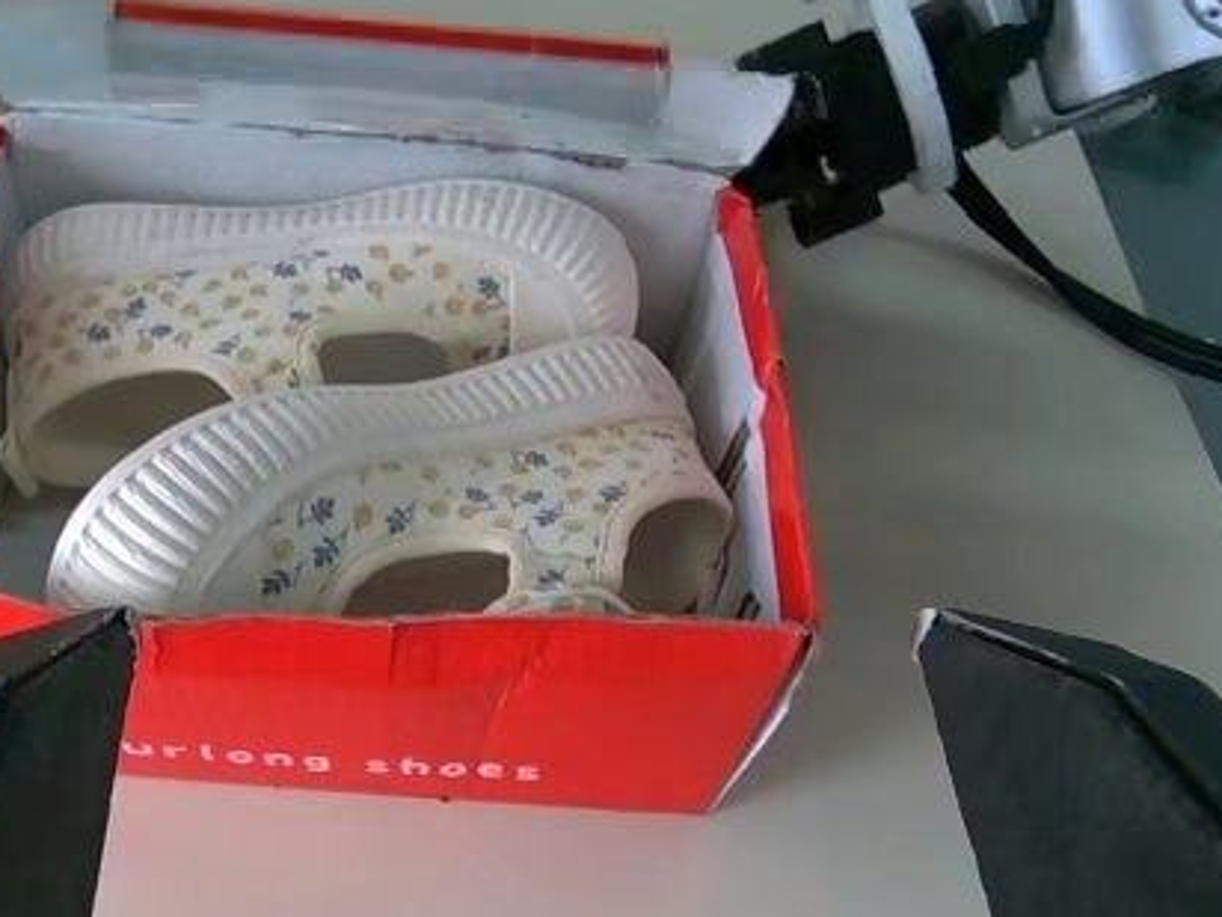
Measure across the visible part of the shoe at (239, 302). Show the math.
Physical size ≈ 14.9 cm
Edges: (11, 366), (582, 207)
Size in pixels = √((582 − 11)² + (366 − 207)²) = 593 px
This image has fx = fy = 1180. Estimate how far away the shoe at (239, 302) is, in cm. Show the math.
Distance = focal length × physical size ÷ size in pixels = 1180 × 14.9 ÷ 593 = 29.6 cm
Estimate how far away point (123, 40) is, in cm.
29.2
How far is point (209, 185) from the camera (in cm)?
31.6
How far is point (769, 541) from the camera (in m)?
0.25
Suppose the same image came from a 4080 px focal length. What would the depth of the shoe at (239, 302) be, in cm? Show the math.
Distance = focal length × physical size ÷ size in pixels = 4080 × 14.9 ÷ 593 = 102.5 cm
